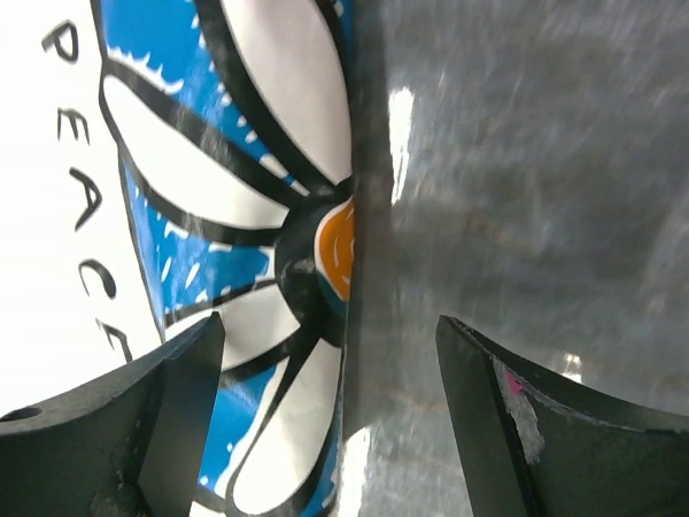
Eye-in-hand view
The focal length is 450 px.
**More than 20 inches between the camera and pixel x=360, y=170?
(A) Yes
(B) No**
B

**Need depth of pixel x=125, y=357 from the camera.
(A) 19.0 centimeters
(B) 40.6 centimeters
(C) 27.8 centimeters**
A

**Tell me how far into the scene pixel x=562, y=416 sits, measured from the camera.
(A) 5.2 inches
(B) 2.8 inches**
B

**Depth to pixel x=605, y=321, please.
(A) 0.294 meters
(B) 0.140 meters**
B

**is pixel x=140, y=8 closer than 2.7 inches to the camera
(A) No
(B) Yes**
A

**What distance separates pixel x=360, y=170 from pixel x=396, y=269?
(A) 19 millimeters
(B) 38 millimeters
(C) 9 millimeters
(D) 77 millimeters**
B

